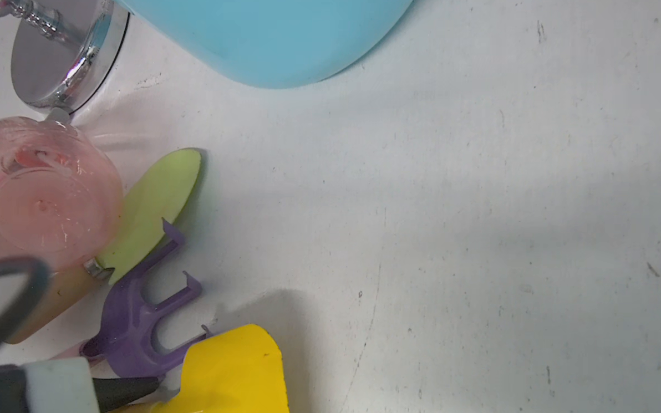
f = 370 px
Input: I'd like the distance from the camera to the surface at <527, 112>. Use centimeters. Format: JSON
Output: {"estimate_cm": 16.8}
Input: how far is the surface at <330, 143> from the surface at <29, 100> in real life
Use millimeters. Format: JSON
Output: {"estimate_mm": 300}
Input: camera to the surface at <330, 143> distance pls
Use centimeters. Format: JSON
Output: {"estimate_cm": 20.6}
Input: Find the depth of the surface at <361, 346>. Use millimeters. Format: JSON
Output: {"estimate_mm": 172}
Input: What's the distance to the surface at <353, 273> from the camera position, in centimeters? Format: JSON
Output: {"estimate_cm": 18.3}
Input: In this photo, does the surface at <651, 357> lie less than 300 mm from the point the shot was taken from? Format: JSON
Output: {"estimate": true}
